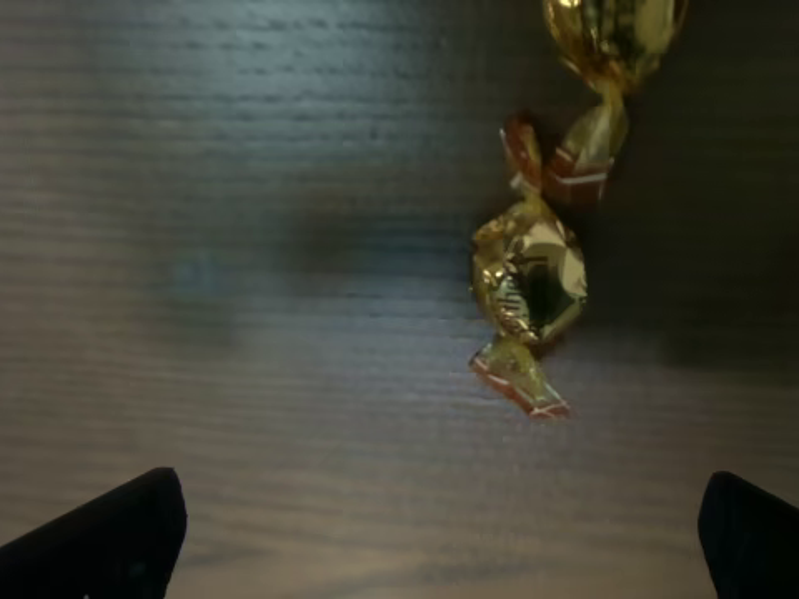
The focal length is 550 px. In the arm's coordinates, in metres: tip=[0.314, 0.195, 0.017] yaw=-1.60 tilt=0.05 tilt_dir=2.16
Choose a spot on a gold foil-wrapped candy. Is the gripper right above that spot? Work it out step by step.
Gold foil-wrapped candy: at (528, 272)
Going straight down, the gripper lands at: (456, 367)
Error right in the image ≈ 0.013 m
Error up in the image ≈ 0.031 m
Image right, in the arm's axes = (cos(yaw), sin(yaw)) = (cos(-1.60), sin(-1.60)) = (-0.029, -1.000)
Image up, in the arm's axes = (-sin(yaw), cos(yaw)) = (1.000, -0.029)
Move = error right × image right + error up × image up = 0.013 × (-0.029, -1.000) + 0.031 × (1.000, -0.029) = (0.031, -0.014) m
Target = tip + move = (0.314, 0.195) + (0.031, -0.014) = (0.345, 0.181) m
Distance to move = √(0.031² + (-0.014)²) = 0.034 m
Lined up (within 0.02 m)? 0.034 ≥ 0.02, so no
